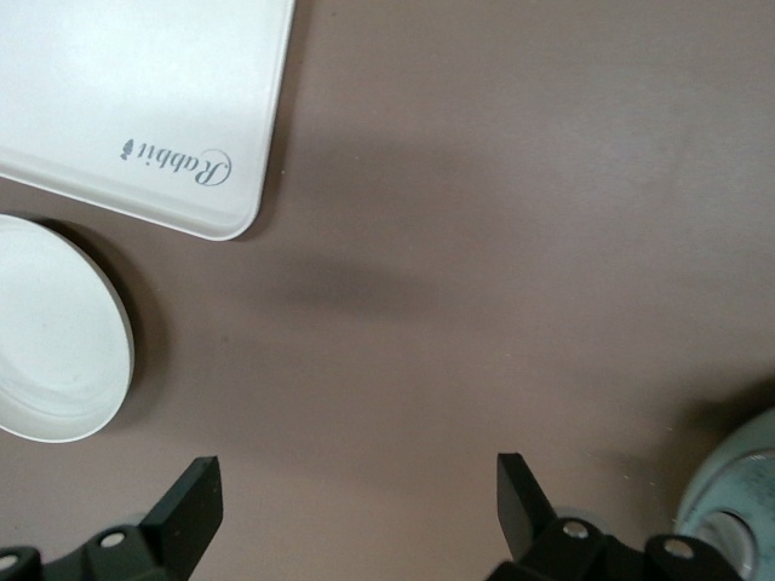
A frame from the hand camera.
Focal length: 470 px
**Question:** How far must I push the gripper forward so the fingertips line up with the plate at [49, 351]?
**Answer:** 0.245 meters

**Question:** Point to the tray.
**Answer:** [132, 98]

